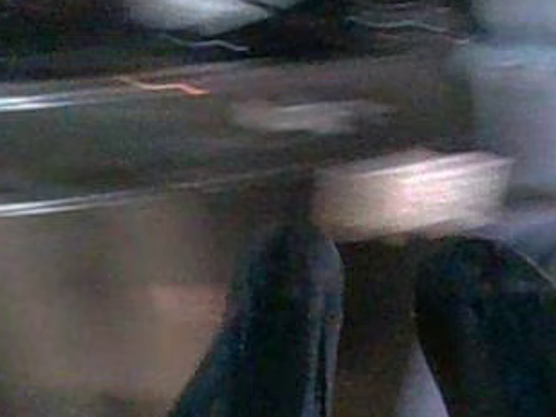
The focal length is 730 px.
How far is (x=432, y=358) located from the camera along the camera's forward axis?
8.9 centimetres

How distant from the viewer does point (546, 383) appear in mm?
66

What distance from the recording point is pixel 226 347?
0.07m

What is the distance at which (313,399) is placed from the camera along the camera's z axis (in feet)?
0.22
